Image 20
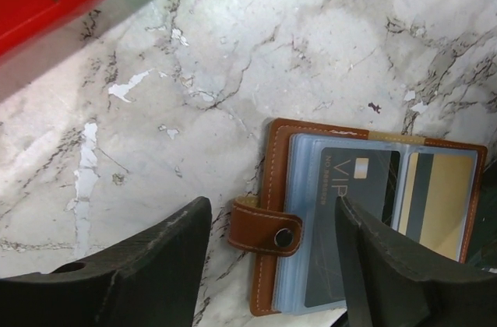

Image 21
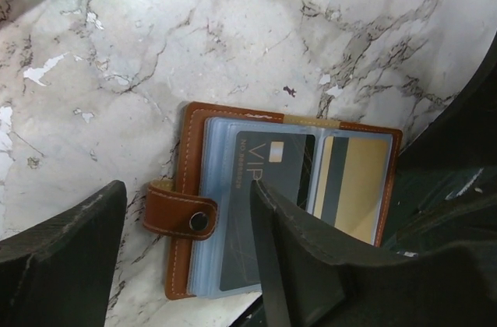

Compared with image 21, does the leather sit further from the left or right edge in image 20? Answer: left
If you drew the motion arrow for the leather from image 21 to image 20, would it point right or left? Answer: right
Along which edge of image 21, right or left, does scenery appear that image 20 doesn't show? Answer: right
